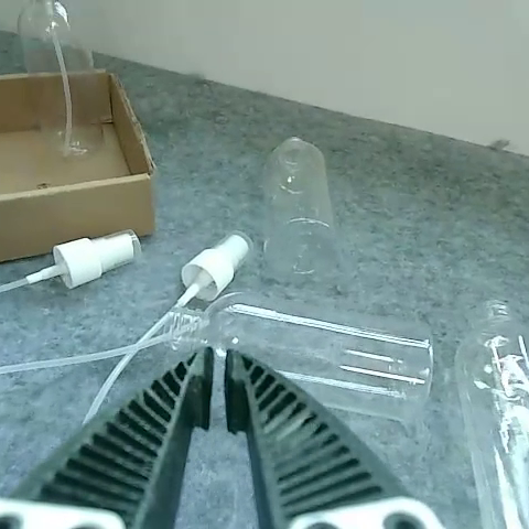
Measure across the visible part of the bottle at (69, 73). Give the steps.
Actual size ≈ 4.3 cm
Opposite edges: (29, 84), (92, 68)
Apparent size = √((92 - 29)² + (84 - 68)²) = 65 px
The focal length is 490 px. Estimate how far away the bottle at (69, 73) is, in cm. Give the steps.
Depth = focal length × actual size / apparent size = 490 × 4.3 / 65 = 32.4 cm
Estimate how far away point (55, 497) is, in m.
0.078
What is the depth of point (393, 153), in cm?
38.0
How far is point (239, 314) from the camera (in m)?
0.253
